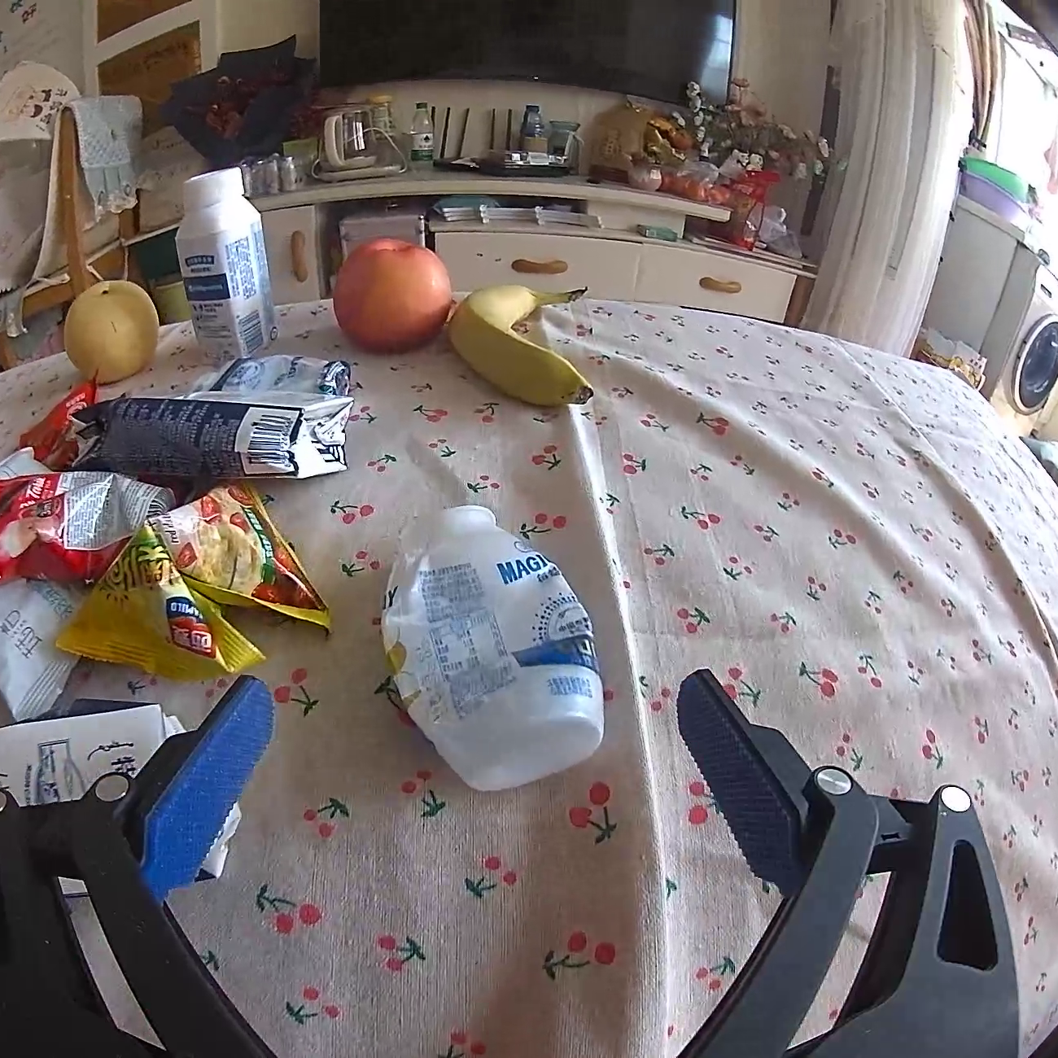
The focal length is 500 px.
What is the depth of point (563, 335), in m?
0.315
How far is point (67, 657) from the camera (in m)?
0.131
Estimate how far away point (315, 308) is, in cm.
34.6
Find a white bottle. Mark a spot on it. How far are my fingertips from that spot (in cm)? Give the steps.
Where the fingertips would meet: at (483, 677), depth ≈ 12.9 cm
White bottle: at (487, 633), depth ≈ 14.1 cm
Forward = object depth - fingertip depth = 14.1 - 12.9 = 1.2 cm
Right of the fingertips ≈ 0.1 cm
Down from the fingertips ≈ -1.0 cm
Total distance = sqrt(forward^2 + right^2 + down^2) = sqrt(1.2^2 + 0.1^2 + (-1.0)^2) = 1.6 cm
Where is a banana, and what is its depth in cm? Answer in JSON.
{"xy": [523, 369], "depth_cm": 24.5}
